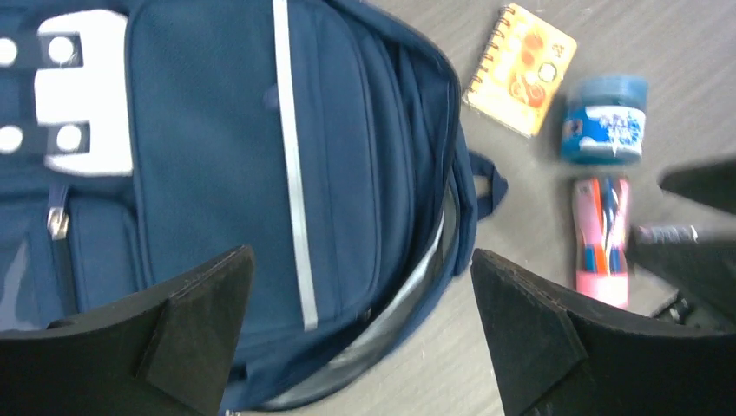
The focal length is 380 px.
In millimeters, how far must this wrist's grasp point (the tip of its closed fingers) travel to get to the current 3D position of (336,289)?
116

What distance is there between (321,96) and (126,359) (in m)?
0.210

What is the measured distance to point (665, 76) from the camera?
383 millimetres

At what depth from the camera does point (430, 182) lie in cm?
26.1

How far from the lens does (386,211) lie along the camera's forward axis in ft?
0.870

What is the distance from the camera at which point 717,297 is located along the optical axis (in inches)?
6.27

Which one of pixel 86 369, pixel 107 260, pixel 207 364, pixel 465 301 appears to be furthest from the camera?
pixel 465 301

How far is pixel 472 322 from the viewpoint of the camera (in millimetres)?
372

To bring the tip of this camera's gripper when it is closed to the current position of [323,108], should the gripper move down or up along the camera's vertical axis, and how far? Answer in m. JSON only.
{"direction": "up", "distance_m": 0.086}

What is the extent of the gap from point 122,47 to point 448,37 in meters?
0.280

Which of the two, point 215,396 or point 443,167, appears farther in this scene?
point 443,167

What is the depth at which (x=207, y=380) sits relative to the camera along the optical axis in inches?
4.20

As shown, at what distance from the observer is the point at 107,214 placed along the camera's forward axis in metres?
0.247

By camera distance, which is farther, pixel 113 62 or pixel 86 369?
pixel 113 62

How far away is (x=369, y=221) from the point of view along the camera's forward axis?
25.6 centimetres

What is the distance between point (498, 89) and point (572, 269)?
195 millimetres

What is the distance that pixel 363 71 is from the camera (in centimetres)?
25.6

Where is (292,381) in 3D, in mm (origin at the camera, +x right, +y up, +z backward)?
(-61, -140, -302)

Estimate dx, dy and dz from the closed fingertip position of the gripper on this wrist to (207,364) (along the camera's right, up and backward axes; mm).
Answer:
(-43, -26, 43)

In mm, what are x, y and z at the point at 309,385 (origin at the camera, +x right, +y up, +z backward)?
(-48, -145, -306)

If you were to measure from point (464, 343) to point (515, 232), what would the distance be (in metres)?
0.122

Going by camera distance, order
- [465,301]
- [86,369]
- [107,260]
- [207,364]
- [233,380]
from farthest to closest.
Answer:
[465,301] → [233,380] → [107,260] → [207,364] → [86,369]

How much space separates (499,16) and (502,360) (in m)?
0.362

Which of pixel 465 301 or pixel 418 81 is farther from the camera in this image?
pixel 465 301

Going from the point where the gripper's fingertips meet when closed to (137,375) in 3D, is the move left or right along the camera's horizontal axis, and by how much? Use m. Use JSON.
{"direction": "left", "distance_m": 0.043}

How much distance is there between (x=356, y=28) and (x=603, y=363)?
10.23 inches

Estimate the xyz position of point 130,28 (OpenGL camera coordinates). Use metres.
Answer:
(-0.154, 0.118, -0.241)
